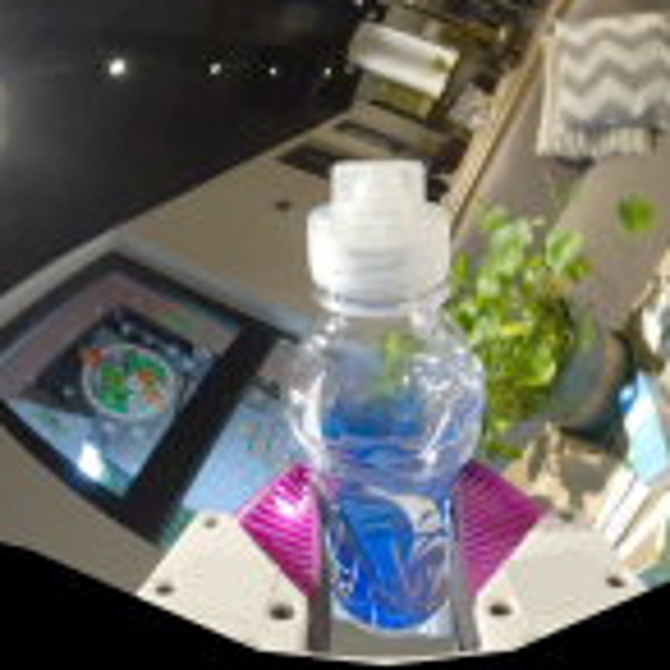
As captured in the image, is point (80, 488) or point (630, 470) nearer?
point (630, 470)

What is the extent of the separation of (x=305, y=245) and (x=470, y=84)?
237.7cm

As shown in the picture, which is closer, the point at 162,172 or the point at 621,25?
the point at 621,25

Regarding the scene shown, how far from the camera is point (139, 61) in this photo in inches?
71.99

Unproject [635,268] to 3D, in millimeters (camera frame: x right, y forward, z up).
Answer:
(653, 689, 135)

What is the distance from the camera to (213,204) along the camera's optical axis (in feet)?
8.359

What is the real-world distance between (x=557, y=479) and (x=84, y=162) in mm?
2590

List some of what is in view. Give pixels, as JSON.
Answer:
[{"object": "bottle", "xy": [383, 410]}]

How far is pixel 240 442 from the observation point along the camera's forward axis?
1406 mm

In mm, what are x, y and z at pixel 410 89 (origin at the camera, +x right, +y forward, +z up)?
(1054, 5177, 3705)

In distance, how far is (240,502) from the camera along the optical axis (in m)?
1.219

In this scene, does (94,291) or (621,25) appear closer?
(621,25)

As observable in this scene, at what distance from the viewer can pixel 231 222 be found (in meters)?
2.423

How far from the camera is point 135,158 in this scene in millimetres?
2254

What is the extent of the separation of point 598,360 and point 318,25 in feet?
14.552

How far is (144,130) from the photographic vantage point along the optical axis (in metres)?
2.205

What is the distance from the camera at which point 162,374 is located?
150.3cm

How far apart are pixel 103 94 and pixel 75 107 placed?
21.7 centimetres
